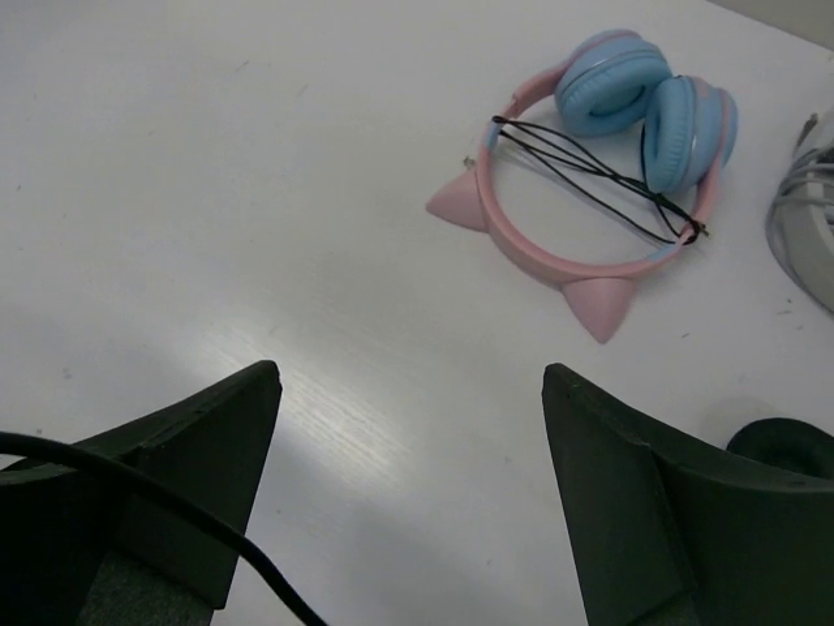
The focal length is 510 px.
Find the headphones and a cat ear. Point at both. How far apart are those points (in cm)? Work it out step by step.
Headphones: at (615, 84), depth ~ 37.5 cm
Cat ear: at (456, 202), depth ~ 39.3 cm
Difference across the image ~ 14.4 cm
Depth difference = 39.3 - 37.5 = 1.8 cm
Distance = sqrt(difference across the image**2 + depth difference**2) = sqrt(14.4**2 + 1.8**2) = 14.5 cm
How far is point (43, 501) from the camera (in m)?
0.060
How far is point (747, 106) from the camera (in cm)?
45.6
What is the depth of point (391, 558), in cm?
30.9
